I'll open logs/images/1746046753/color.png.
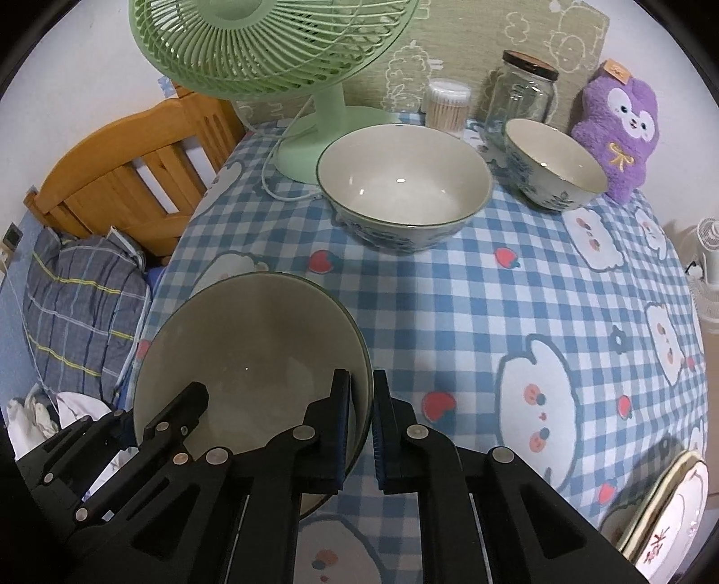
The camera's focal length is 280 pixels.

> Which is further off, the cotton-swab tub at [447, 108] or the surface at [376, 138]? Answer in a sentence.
Of the cotton-swab tub at [447, 108] and the surface at [376, 138], the more remote from the camera is the cotton-swab tub at [447, 108].
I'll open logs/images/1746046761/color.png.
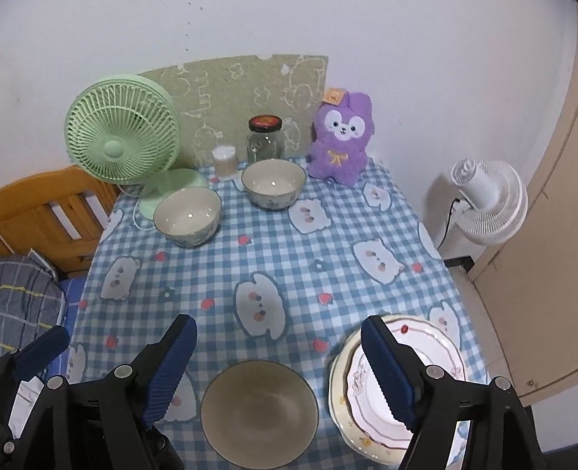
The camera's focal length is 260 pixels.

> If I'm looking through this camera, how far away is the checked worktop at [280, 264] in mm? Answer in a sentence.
The estimated depth of the checked worktop at [280, 264] from the camera is 443mm.
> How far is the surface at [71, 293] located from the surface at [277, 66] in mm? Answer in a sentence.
The distance separating the surface at [71, 293] and the surface at [277, 66] is roughly 970mm.
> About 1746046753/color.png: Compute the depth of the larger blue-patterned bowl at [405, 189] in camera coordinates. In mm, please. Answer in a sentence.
Looking through the camera, the larger blue-patterned bowl at [405, 189] is about 220mm away.
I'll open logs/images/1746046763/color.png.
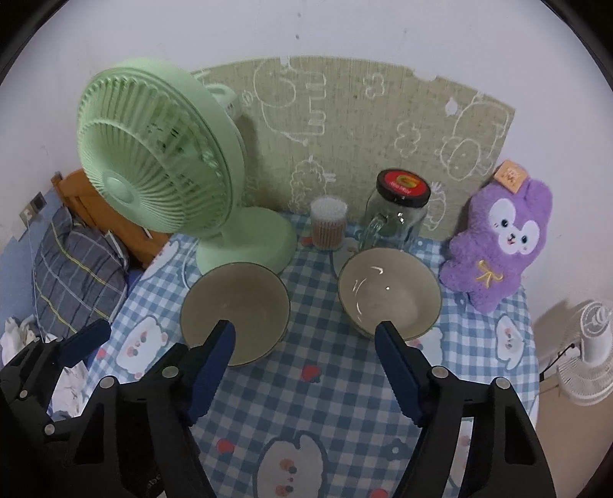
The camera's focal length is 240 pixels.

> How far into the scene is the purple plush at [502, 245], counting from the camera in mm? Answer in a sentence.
From where the picture was taken, the purple plush at [502, 245] is about 233mm away.
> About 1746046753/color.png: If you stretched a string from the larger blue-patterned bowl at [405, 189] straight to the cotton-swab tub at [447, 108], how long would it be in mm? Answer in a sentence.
The direct distance between the larger blue-patterned bowl at [405, 189] and the cotton-swab tub at [447, 108] works out to 161mm.
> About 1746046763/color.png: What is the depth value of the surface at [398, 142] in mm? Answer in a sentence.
The distance from the camera to the surface at [398, 142] is 282mm.
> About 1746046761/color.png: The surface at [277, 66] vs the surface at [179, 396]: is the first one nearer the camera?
no
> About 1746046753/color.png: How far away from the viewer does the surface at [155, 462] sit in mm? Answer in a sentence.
The distance from the camera to the surface at [155, 462] is 76mm.
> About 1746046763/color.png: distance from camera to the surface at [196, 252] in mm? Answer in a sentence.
The image puts the surface at [196, 252] at a depth of 386mm.
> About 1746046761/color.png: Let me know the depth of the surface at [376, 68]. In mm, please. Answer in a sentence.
From the look of it, the surface at [376, 68] is 507mm from the camera.
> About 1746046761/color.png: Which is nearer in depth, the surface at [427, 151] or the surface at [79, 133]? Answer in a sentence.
Out of the surface at [427, 151] and the surface at [79, 133], closest to the camera is the surface at [79, 133].
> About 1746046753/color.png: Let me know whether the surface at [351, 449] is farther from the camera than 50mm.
yes
